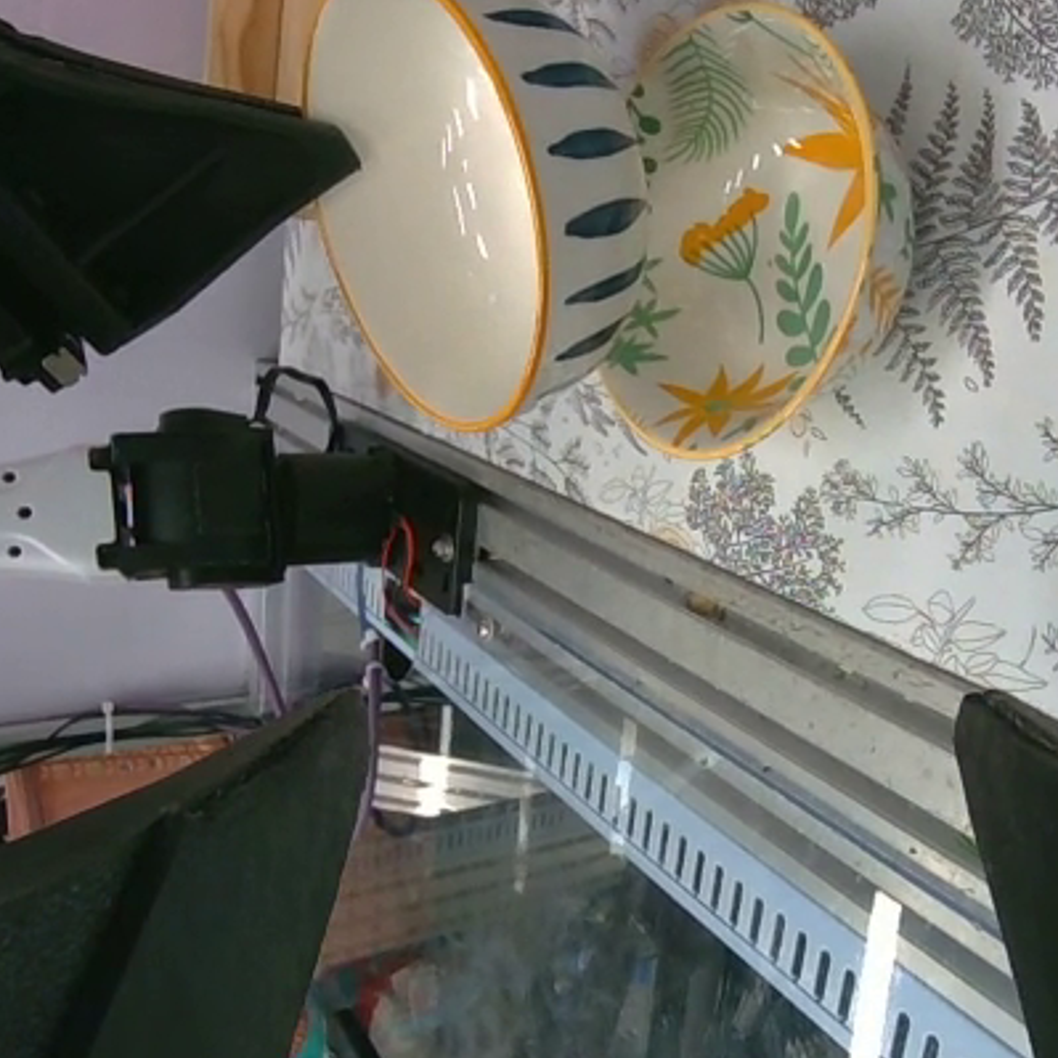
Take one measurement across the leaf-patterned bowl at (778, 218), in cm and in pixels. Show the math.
Real size ≈ 11.6 cm
Opposite edges: (722, 456), (770, 3)
Size in the image = √((770 − 722)² + (456 − 3)²) = 456 px
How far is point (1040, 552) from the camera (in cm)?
26.7
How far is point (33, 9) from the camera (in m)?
0.684
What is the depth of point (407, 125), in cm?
28.0
